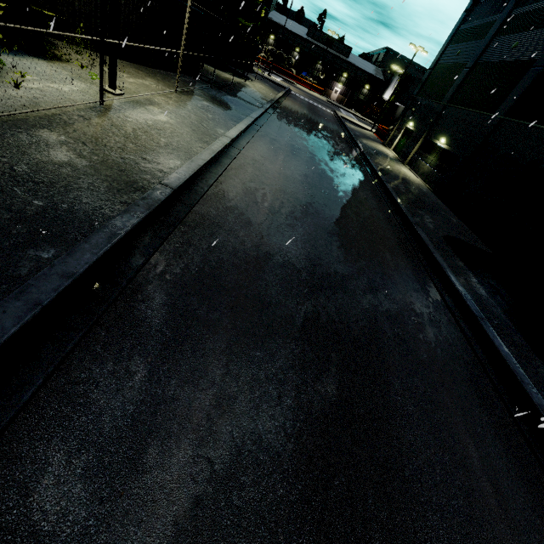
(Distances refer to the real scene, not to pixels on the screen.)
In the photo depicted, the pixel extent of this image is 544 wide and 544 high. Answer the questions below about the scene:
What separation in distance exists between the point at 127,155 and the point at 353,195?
26.6 feet

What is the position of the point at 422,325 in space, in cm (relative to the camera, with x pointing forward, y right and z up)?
(576, 318, -113)

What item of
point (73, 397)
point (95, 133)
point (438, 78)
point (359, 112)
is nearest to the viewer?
point (73, 397)

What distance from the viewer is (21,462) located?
2.07 metres

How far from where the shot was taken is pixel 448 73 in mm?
23703

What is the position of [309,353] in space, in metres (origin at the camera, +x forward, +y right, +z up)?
(3.99, 0.55, -1.19)

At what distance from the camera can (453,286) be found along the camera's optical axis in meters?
7.39

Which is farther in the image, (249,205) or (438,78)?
(438,78)

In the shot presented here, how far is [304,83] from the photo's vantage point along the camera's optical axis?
5716 centimetres

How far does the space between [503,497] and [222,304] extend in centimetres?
442

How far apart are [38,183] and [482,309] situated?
36.6 feet

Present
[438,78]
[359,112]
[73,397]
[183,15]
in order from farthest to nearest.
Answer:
[359,112] → [438,78] → [183,15] → [73,397]

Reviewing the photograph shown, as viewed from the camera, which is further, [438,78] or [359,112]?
[359,112]

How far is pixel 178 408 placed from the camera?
277 cm

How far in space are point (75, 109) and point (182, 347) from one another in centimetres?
714

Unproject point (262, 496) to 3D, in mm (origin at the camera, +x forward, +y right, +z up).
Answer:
(2492, -90, -2060)

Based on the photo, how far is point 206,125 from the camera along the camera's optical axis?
10.9 m

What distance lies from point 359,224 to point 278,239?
12.9ft

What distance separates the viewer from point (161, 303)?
3625 millimetres

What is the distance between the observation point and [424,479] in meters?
3.22

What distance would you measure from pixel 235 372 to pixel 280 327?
3.54 feet

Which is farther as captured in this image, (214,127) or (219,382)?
(214,127)

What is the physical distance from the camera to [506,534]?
312 cm
